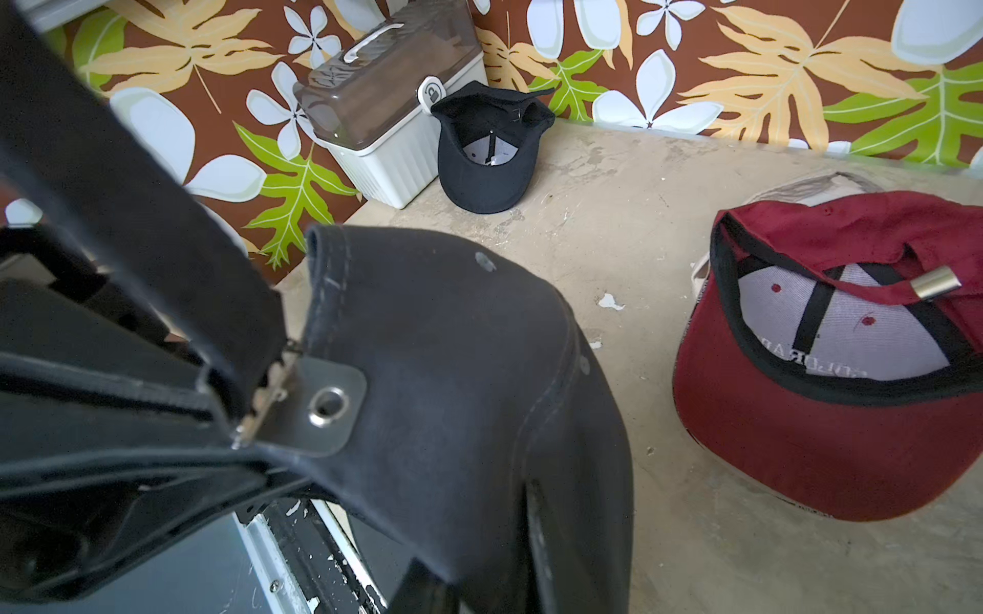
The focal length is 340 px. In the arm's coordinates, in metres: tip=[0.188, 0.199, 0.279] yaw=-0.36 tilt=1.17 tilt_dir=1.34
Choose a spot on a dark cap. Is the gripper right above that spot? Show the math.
Dark cap: pixel (452, 372)
Where the gripper would land: (581, 574)
Error right in the image: about 0.000 m
Error up in the image: about 0.020 m
Image right, in the arm's axes = (cos(yaw), sin(yaw)) = (cos(-0.36), sin(-0.36)) = (0.936, -0.352)
Image up, in the arm's axes = (-sin(yaw), cos(yaw)) = (0.352, 0.936)
Move = error right * image right + error up * image up = 0.000 * (0.936, -0.352) + 0.020 * (0.352, 0.936) = (0.007, 0.019) m
Goal = tip + move = (0.188, 0.199) + (0.007, 0.019) = (0.195, 0.218) m
Distance to move = sqrt(0.007^2 + 0.019^2) = 0.02025 m
Lined up (within 0.02 m)? 0.02025 >= 0.02, so no
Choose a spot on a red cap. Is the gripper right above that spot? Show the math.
Red cap: pixel (824, 452)
Where the gripper would land: (581, 574)
Error right in the image: about 0.190 m
Error up in the image: about 0.063 m
Image right, in the arm's axes = (cos(yaw), sin(yaw)) = (cos(-0.36), sin(-0.36)) = (0.936, -0.352)
Image up, in the arm's axes = (-sin(yaw), cos(yaw)) = (0.352, 0.936)
Move = error right * image right + error up * image up = 0.190 * (0.936, -0.352) + 0.063 * (0.352, 0.936) = (0.200, -0.008) m
Goal = tip + move = (0.188, 0.199) + (0.200, -0.008) = (0.388, 0.191) m
Distance to move = sqrt(0.200^2 + (-0.008)^2) = 0.200 m
Lined up (within 0.02 m)? 0.200 >= 0.02, so no
